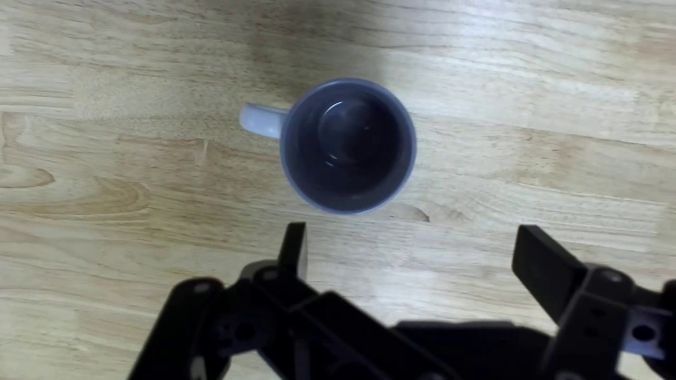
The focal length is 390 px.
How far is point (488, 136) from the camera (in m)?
0.358
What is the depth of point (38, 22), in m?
0.347
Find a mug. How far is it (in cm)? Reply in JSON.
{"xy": [344, 131], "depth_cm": 35.8}
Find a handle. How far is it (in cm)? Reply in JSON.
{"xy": [261, 117], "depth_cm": 25.8}
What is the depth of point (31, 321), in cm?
42.6
